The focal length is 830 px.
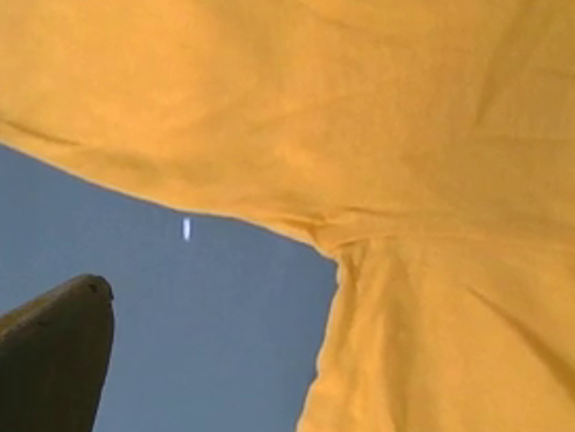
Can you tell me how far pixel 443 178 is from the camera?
0.241 meters

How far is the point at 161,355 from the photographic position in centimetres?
31.5

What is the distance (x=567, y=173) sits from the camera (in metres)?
0.224

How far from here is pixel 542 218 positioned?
0.755ft

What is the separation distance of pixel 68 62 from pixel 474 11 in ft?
0.479

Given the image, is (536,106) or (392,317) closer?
(536,106)

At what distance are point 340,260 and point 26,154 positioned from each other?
133mm

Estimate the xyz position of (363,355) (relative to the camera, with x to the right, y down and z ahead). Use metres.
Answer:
(0.025, 0.044, 0.265)

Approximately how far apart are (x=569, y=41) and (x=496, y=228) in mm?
58

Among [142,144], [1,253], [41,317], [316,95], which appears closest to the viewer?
[41,317]

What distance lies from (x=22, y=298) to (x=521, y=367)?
0.200m

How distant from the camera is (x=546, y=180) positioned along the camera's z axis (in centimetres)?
22.7

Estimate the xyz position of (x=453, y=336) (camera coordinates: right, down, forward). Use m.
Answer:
(0.051, 0.037, 0.252)

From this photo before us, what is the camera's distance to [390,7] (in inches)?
9.30

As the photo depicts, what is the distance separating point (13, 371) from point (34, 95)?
21.1cm

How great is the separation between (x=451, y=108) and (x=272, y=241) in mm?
79

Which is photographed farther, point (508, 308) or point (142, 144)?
point (142, 144)

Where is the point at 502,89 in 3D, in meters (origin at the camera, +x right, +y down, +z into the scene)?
(0.061, -0.036, 0.227)

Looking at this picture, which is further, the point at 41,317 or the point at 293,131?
the point at 293,131

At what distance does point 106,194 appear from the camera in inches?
12.12

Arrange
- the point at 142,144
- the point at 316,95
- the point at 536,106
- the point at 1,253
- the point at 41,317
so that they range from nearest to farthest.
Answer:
the point at 41,317
the point at 536,106
the point at 316,95
the point at 142,144
the point at 1,253

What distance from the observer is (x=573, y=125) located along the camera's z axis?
220 millimetres

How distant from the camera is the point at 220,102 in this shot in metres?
0.271
